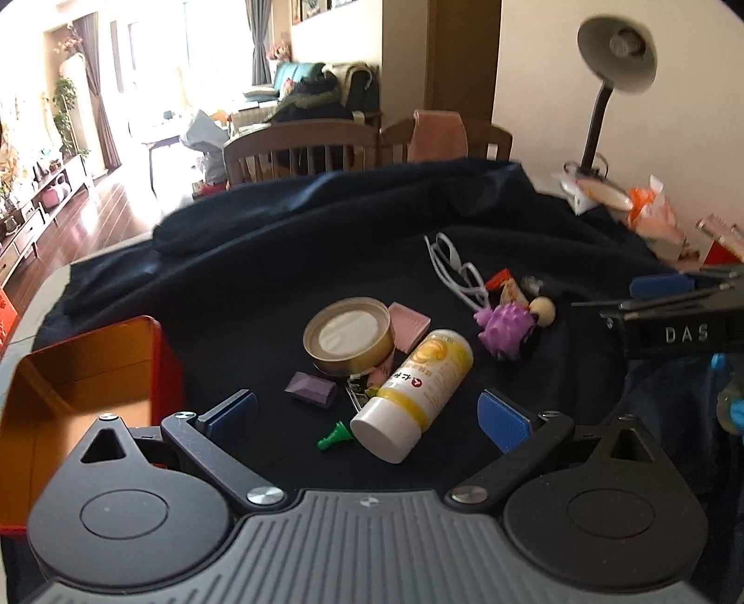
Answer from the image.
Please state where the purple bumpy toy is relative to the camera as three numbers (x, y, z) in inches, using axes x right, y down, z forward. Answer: (4.7, 0.5, 11.1)
